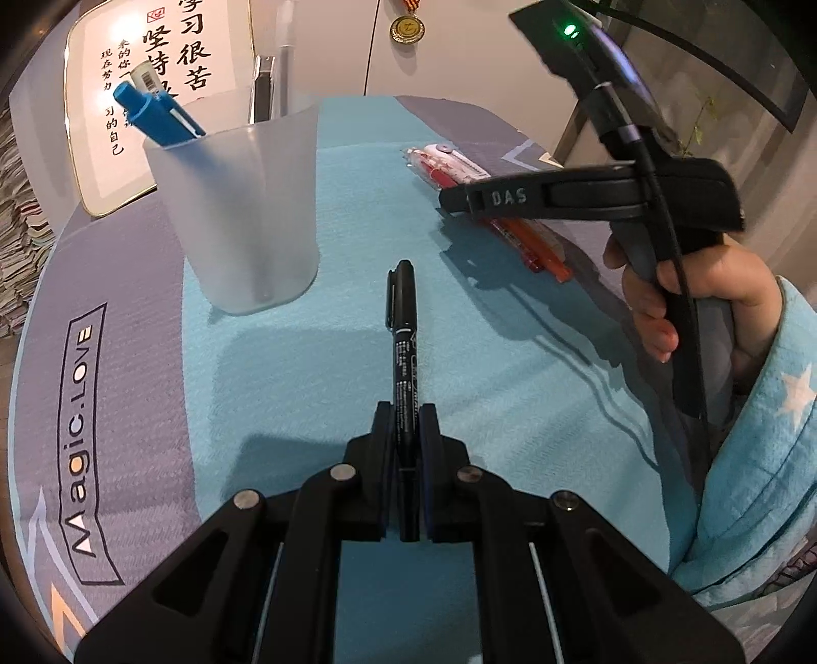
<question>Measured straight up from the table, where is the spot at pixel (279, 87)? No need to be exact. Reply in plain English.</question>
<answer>It's 0.09 meters up.</answer>
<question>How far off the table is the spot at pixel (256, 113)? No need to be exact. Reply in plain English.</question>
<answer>It's 0.08 meters up.</answer>
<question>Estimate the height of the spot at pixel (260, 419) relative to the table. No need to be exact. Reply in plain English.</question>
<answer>It's 0.00 meters up.</answer>
